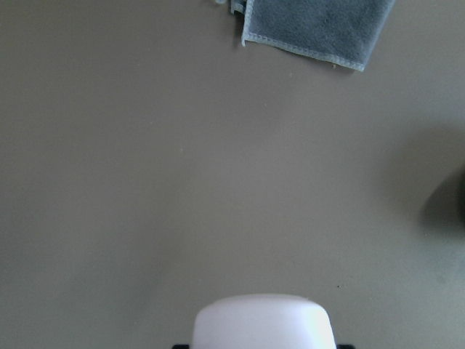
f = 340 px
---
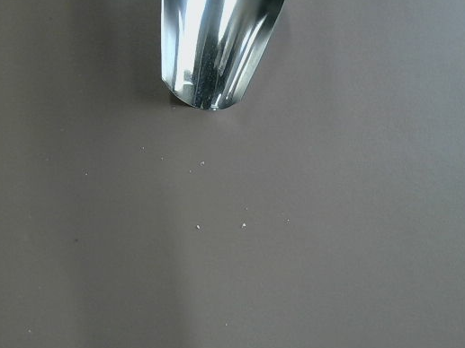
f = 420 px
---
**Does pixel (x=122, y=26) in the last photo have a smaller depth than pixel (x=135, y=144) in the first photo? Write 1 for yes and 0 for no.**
0

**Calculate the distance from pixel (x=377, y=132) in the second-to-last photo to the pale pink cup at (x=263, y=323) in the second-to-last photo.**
Around 23.7 cm

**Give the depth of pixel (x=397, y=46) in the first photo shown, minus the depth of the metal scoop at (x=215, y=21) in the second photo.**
-5.3 cm

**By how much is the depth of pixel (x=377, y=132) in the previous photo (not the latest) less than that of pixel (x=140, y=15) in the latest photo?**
5.5 cm

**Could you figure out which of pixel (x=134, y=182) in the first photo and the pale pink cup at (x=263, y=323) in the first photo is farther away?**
Pixel (x=134, y=182) in the first photo

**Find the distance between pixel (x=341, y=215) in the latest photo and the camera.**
Around 35.6 cm

